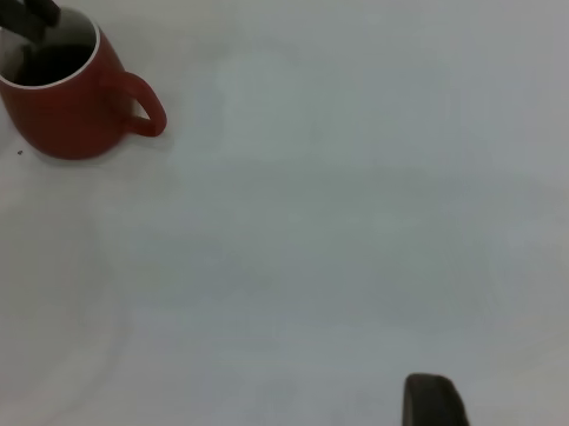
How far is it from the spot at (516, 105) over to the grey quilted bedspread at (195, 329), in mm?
I can't answer that: there isn't a grey quilted bedspread in the photo.
